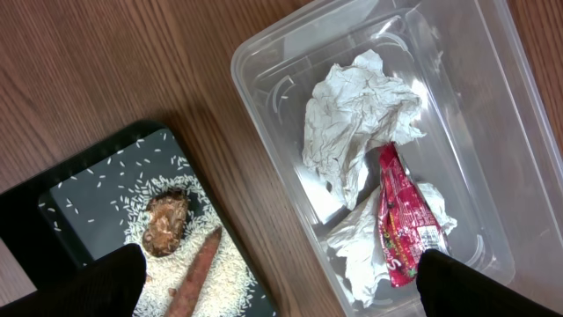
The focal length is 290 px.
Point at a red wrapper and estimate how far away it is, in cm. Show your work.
Pixel: (411, 233)
Edge pixels: (378, 219), (429, 207)
Size in the image = √((429 − 378)² + (219 − 207)²) = 52 px
Physical size ≈ 4.8 cm
Distance from the camera = focal length × physical size / size in the image = 290 × 4.8 / 52 = 26.8 cm
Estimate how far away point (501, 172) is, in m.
0.27
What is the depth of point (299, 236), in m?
0.32
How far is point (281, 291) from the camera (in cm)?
32.2
